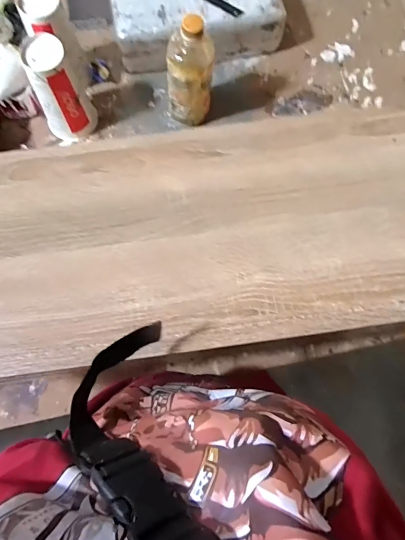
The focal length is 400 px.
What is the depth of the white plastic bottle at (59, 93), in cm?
64.5
